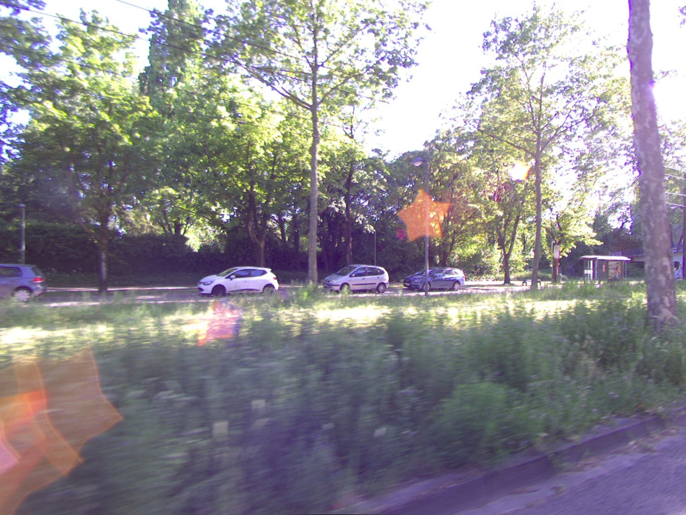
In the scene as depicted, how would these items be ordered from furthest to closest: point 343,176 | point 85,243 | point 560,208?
point 560,208 → point 343,176 → point 85,243

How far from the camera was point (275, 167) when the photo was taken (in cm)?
2783

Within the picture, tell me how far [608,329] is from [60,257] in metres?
30.3

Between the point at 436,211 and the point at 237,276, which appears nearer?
the point at 237,276

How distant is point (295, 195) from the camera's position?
2533cm

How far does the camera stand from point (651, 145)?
6143 mm

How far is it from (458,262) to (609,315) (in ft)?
140

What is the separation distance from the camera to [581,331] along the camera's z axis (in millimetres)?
5793

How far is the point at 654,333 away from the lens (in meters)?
5.01

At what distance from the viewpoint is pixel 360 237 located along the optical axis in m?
36.8

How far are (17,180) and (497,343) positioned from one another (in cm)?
3826

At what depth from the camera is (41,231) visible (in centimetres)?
2556

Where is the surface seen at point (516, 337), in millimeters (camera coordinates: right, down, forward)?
(1737, 764, 4224)

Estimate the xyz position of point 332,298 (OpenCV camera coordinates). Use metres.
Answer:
(-0.35, 1.28, 13.96)

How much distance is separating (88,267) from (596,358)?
29676 mm

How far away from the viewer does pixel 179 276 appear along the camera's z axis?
29.2 meters

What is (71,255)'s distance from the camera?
2709cm

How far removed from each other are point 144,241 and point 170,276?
373cm

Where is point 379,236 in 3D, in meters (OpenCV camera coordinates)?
(3.14, -1.74, 36.63)

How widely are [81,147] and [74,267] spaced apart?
9.25 meters

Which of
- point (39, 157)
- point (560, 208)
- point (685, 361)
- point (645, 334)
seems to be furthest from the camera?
point (560, 208)

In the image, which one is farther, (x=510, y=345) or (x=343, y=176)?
(x=343, y=176)

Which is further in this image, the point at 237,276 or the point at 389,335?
the point at 237,276
